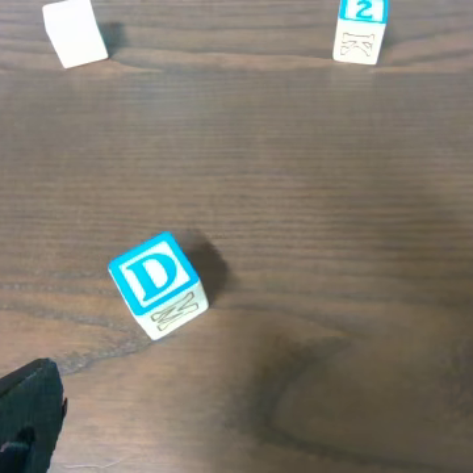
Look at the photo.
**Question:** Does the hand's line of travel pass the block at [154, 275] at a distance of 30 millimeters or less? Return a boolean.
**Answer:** false

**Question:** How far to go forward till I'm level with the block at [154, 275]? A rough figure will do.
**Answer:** Still 3 inches.

